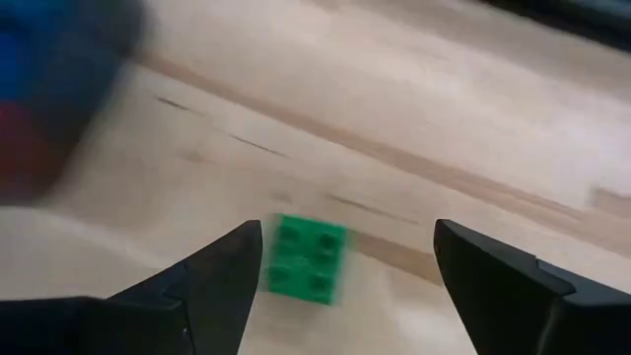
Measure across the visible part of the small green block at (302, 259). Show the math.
True size ≈ 3.2 cm
Edges: (294, 297), (311, 218)
Apparent size = √((311 − 294)² + (297 − 218)²) = 81 px
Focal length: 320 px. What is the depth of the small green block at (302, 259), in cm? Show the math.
Depth = focal length × true size ÷ apparent size = 320 × 3.2 ÷ 81 = 12.6 cm
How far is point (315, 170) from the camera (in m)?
0.154
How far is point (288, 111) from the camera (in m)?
0.159
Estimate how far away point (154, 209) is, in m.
0.153
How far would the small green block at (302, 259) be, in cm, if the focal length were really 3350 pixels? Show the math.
Depth = focal length × true size ÷ apparent size = 3350 × 3.2 ÷ 81 = 132.3 cm
